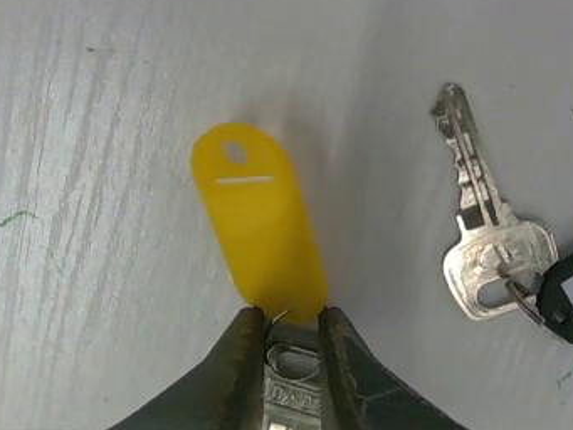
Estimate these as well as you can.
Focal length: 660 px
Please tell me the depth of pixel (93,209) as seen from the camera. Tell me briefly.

That's 147 millimetres.

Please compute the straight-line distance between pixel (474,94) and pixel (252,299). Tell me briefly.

About 66 millimetres, straight-line.

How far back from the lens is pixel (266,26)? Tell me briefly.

It's roughly 137 millimetres from the lens.

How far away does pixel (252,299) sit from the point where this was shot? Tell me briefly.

It's 148 millimetres away.

